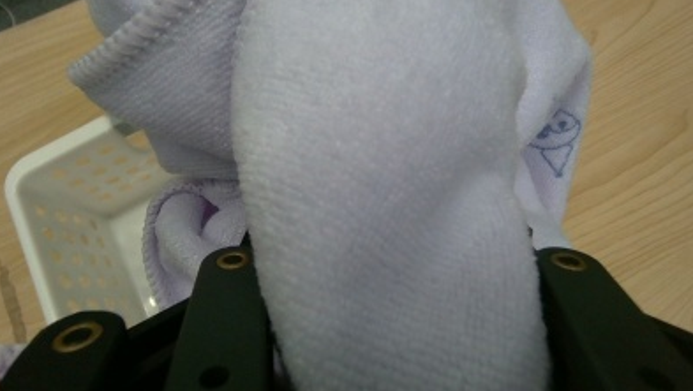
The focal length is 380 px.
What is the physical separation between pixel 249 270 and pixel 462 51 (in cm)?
6.1

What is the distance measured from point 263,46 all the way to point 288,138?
0.02 m

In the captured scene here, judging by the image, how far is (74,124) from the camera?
0.996ft

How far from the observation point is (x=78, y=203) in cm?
25.6

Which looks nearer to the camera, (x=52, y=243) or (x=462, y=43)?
(x=462, y=43)

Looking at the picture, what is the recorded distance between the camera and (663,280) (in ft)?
0.93

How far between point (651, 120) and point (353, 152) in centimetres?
35.9

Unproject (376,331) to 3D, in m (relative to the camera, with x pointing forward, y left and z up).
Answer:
(0.063, -0.005, -0.022)

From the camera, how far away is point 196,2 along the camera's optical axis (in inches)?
3.02

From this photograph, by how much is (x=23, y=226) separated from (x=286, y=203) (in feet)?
0.72

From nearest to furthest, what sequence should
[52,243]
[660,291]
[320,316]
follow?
[320,316] < [52,243] < [660,291]

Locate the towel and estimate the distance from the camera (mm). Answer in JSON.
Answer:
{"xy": [387, 201], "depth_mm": 65}

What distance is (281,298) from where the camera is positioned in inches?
2.48

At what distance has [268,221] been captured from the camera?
6.4 cm

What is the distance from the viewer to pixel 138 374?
0.219 feet

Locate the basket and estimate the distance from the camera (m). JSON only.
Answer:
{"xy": [60, 221], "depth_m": 0.234}

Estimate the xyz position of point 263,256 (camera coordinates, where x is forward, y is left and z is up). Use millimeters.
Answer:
(66, 14, -10)

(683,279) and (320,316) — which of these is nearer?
(320,316)

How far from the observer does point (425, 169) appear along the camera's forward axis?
0.226 feet
